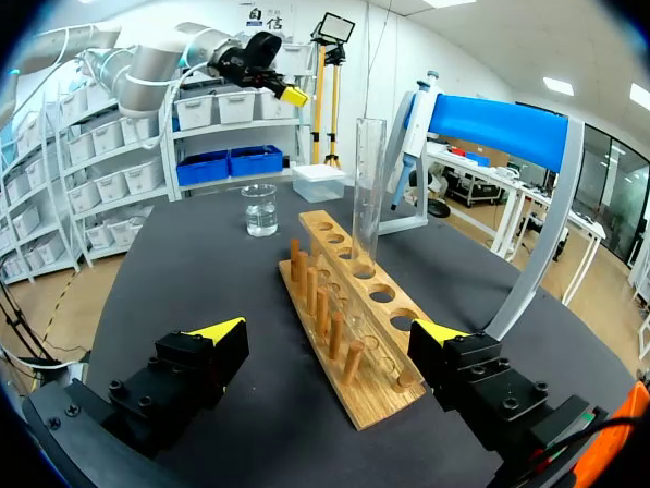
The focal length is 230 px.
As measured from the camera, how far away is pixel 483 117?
8.03 inches

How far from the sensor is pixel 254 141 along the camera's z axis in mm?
2060

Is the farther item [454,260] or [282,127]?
[282,127]

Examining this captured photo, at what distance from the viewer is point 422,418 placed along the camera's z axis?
14.5 cm

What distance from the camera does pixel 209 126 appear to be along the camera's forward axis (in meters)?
1.358

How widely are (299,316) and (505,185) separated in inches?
69.57

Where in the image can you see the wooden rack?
(347,325)

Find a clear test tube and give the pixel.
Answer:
(367, 194)

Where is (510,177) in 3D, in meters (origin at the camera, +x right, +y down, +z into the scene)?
(1.379, -0.497, 1.248)

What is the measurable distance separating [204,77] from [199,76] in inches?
1.46

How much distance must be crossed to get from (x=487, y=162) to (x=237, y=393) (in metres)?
2.295

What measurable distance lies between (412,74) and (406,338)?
330.4 centimetres

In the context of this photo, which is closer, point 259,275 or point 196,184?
point 259,275

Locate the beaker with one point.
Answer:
(259, 209)

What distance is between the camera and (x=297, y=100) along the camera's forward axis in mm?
327

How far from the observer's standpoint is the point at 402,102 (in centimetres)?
32.2

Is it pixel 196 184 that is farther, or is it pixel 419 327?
pixel 196 184

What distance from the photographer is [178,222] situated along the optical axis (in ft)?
1.527

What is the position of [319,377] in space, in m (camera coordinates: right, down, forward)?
(-0.006, 0.126, 0.191)

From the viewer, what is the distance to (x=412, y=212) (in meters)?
0.527
